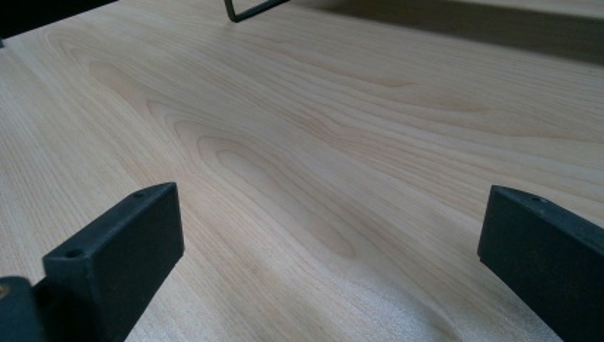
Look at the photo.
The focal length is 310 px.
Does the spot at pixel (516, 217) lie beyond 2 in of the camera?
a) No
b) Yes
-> b
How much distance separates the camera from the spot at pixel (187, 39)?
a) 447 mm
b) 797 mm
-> a
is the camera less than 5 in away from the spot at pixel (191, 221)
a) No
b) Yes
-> a
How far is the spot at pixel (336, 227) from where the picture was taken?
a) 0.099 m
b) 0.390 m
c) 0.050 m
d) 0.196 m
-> d
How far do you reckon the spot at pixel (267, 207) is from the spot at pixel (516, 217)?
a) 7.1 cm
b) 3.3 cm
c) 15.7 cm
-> c
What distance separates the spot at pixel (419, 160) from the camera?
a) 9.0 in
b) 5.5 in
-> a
